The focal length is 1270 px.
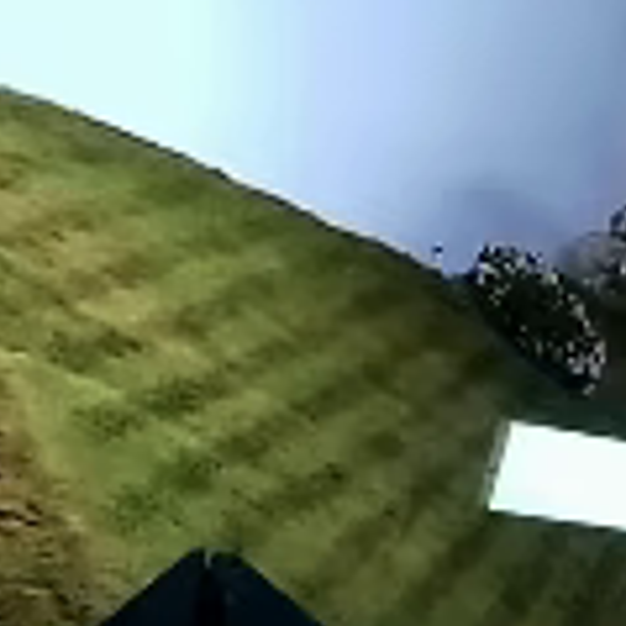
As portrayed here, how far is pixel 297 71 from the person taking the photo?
1.458 ft

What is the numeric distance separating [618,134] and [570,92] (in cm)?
2.7

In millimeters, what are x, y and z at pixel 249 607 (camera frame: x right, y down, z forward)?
(-7, 34, 146)

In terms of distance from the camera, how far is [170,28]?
0.425 m

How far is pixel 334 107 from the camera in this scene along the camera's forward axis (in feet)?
1.481

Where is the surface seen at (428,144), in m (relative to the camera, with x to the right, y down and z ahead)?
(0.041, -0.061, 0.468)

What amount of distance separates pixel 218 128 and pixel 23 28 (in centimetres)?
7.3

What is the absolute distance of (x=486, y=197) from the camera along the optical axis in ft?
1.572

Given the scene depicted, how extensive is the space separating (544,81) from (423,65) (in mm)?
50

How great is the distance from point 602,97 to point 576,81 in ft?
0.043

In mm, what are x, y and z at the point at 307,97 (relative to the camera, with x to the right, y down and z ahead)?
(-2, -75, 447)

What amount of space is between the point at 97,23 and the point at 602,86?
19.6 cm

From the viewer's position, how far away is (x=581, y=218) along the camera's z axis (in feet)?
1.631

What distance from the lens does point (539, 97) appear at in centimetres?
48.3

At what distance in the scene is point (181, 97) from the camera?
428mm

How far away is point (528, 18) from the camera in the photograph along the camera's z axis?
18.78 inches

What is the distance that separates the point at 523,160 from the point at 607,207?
0.042 meters

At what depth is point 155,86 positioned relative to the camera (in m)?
0.424
